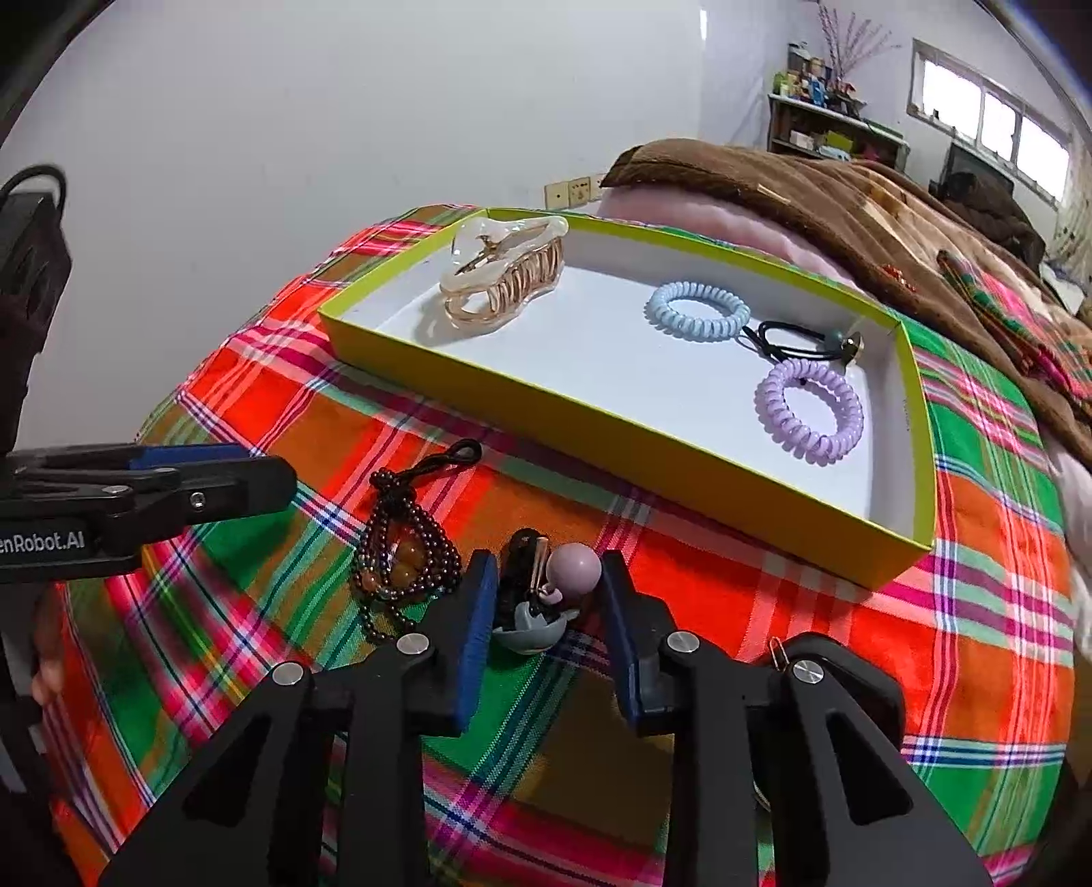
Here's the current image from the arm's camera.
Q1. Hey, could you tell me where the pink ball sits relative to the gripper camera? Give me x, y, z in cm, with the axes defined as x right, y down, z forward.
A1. (0.8, 2.8, 10.5)

